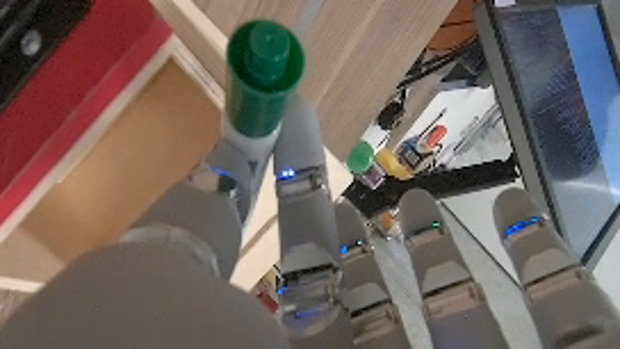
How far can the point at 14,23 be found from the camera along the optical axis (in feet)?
0.565

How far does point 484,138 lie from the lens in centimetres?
193.6

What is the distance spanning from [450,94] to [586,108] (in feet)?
1.873

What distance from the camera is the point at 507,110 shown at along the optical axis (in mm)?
695

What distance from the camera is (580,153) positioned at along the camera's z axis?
835 millimetres

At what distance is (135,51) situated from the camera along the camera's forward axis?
16.5cm

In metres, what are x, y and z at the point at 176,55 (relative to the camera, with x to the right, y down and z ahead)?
(-0.046, -0.036, 0.180)

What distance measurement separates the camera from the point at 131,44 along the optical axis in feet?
0.539

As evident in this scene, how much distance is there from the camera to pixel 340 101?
0.565 metres

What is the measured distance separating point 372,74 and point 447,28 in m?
0.363

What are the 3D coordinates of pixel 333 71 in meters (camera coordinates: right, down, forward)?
(0.020, -0.085, 0.504)

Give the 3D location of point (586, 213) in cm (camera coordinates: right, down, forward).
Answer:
(40.7, 5.9, 78.0)

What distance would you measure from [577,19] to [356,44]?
0.693 metres

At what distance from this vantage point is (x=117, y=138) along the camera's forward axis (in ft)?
0.967

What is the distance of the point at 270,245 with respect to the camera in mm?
332
